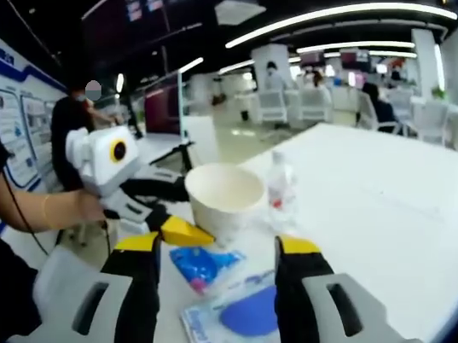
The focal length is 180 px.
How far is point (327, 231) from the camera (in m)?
0.30
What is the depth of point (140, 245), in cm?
8.3
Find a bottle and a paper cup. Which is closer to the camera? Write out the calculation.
Bottle: at (283, 178), depth ≈ 29.7 cm
Paper cup: at (226, 192), depth ≈ 17.6 cm
Comparison: 17.6 < 29.7
Closer to the camera: paper cup
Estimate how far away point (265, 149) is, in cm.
276.5
